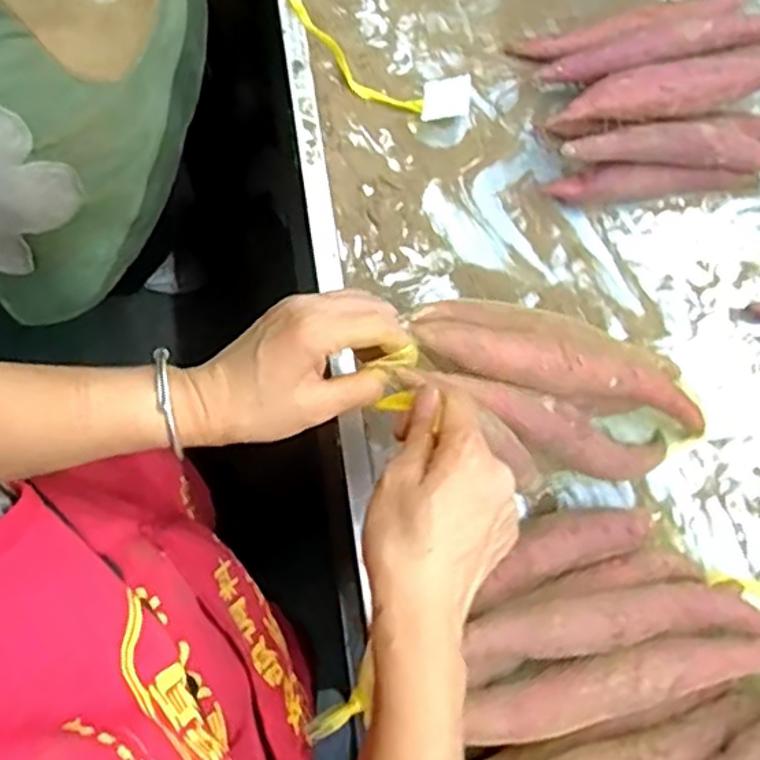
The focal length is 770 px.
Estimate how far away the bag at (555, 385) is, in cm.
53.9
